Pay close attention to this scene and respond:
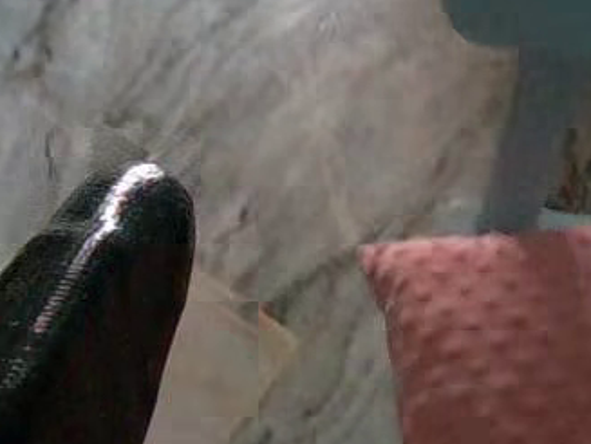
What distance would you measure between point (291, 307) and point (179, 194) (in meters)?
0.827

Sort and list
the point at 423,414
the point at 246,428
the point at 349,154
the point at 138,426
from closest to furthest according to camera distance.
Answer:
the point at 138,426 → the point at 423,414 → the point at 246,428 → the point at 349,154

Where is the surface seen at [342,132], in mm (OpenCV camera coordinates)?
(69, -128, 1047)

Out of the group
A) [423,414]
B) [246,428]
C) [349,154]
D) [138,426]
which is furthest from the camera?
[349,154]

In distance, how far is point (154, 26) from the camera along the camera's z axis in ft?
3.892

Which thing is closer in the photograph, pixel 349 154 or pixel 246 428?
pixel 246 428

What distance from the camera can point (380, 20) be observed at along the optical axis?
1155mm

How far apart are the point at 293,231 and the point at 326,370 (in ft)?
0.622

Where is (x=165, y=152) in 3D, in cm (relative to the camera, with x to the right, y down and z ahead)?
(-17.9, -9.9, 105.3)

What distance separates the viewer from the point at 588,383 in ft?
1.436

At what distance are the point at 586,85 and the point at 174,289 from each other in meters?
0.448

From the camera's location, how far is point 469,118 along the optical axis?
1041 mm

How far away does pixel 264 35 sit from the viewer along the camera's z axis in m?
1.157

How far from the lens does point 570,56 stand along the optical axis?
45.2 centimetres

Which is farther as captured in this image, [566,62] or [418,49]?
[418,49]

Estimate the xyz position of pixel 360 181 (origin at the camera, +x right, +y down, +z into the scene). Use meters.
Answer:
(0.090, -0.055, 1.000)

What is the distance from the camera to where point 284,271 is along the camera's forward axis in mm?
943

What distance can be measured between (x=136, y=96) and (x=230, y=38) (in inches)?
6.85

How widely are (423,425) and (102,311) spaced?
406 millimetres

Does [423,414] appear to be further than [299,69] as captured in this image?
No

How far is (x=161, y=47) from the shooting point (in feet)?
3.801

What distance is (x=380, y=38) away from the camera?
1137 millimetres
